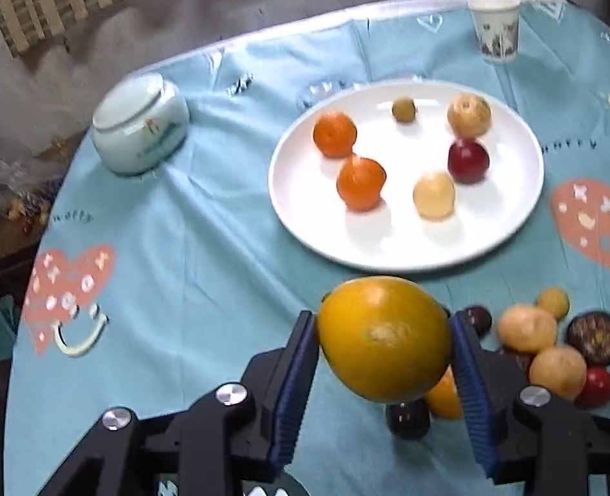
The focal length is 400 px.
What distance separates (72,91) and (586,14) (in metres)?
1.437

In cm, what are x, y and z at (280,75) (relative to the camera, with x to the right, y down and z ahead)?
(-4.1, -24.1, 52.3)

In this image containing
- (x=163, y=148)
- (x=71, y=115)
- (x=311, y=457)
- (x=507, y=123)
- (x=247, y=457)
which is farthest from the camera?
(x=71, y=115)

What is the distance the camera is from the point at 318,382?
0.907ft

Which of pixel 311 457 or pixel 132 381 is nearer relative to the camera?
pixel 311 457

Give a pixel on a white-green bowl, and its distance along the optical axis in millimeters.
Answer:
[140,126], 428 millimeters

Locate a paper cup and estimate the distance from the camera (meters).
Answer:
(496, 28), 0.405 meters

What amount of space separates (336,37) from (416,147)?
288 millimetres

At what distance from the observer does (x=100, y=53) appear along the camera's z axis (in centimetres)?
102.4

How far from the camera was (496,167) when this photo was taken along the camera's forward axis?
0.340m

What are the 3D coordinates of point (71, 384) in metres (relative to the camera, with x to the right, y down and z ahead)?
(-0.230, 0.132, 0.318)

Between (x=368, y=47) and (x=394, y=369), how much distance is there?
53.2 cm

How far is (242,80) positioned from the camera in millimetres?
533

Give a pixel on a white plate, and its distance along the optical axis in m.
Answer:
(505, 223), 0.290 m

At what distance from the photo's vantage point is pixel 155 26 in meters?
0.991

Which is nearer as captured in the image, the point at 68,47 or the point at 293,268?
the point at 293,268

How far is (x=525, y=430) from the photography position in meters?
0.066

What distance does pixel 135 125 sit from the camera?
0.426 m

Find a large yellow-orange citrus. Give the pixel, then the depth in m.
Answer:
[383,339], 0.102 m

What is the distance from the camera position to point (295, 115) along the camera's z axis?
1.512 feet

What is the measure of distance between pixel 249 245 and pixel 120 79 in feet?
3.515
